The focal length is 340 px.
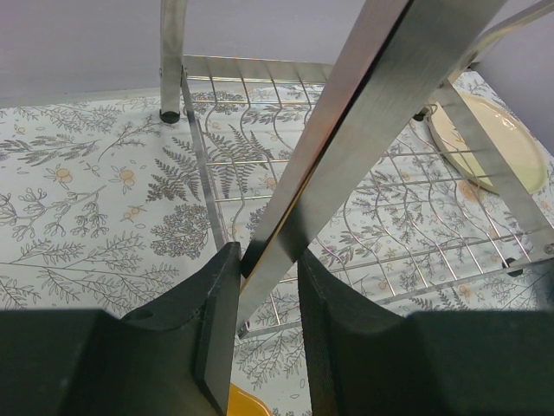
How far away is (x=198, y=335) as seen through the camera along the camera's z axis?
0.220 ft

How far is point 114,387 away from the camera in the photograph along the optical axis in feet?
0.126

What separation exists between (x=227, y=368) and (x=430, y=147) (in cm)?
49.7

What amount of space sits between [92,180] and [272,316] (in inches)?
8.61

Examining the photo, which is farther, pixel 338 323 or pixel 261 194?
pixel 261 194

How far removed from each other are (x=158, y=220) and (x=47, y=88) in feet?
0.667

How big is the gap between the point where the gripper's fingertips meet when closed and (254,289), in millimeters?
17

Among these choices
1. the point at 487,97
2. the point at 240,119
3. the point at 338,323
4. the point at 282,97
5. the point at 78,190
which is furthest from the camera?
the point at 487,97

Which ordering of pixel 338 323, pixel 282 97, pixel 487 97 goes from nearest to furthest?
pixel 338 323, pixel 282 97, pixel 487 97

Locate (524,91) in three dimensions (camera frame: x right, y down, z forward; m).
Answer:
(0.488, -0.230, 0.644)

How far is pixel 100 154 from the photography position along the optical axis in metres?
0.349

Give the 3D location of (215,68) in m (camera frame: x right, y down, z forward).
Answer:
(-0.059, -0.155, 0.369)

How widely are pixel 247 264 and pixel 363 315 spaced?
0.230ft

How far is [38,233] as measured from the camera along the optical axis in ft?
0.961

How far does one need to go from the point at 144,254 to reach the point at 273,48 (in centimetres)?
32.9

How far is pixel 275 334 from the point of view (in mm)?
305

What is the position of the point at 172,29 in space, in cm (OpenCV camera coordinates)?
(-8.7, -16.2, 29.9)

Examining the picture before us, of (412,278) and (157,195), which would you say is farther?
(412,278)

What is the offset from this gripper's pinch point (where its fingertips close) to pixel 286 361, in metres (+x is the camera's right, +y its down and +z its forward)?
(0.015, 0.114, 0.146)

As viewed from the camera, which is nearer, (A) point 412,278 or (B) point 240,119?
(A) point 412,278

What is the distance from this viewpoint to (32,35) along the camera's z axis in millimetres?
330

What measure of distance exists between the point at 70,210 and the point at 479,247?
0.468 meters

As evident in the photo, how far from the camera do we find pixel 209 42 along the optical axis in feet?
1.377

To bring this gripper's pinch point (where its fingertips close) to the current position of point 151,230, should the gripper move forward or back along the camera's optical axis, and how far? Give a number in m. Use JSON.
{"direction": "forward", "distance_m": 0.173}

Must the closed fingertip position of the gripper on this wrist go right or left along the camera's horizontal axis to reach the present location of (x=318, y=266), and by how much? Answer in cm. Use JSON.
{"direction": "right", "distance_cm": 1.7}

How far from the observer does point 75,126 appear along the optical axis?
0.357 meters

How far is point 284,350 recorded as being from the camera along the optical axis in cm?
30.0
